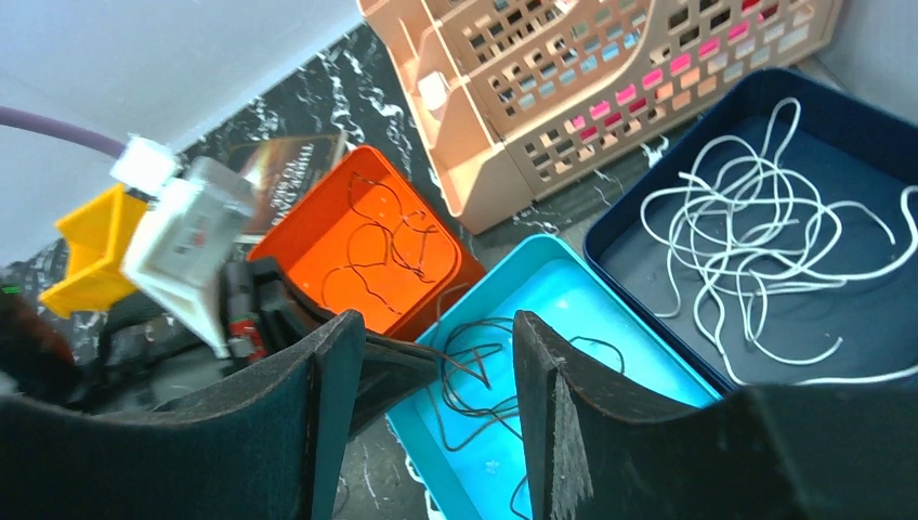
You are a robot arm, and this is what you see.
### Someone sees this photo directly on a screen. Which half, right or left, should they look at to find the part of the dark blue tray at <852, 148>?
right

### Would nudging the camera rightward bring the dark blue tray at <852, 148> closer to the middle of the view?
yes

